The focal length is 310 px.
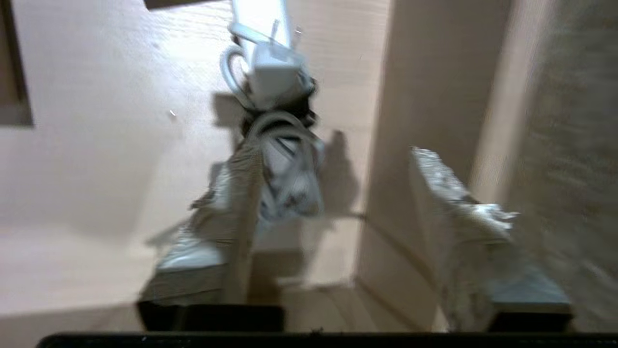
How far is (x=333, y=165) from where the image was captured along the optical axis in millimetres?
252

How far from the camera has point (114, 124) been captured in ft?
0.657

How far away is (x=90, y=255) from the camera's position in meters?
0.220

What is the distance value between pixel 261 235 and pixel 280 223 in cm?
1.8

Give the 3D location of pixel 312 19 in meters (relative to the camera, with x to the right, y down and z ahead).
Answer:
(0.001, -0.105, 0.211)

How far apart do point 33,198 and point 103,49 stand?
107 mm

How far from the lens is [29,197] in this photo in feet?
0.656

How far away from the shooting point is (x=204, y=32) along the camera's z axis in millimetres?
199

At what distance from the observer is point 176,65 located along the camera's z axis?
0.657 ft

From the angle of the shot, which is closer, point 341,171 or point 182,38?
point 182,38

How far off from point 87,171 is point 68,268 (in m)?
0.074

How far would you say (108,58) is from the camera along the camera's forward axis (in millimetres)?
189

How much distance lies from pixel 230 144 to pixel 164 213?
0.069m

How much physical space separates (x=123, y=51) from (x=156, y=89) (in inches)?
1.08

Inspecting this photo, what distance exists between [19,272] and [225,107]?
0.181 m

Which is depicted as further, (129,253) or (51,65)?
(129,253)

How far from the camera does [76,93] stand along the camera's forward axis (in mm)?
190

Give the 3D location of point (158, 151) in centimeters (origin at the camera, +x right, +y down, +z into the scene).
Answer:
(-10.4, -1.7, 21.2)

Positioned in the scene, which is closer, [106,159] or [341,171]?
[106,159]

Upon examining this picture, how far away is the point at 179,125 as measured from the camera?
211 millimetres

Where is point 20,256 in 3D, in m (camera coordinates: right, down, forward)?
(-0.197, 0.055, 0.209)
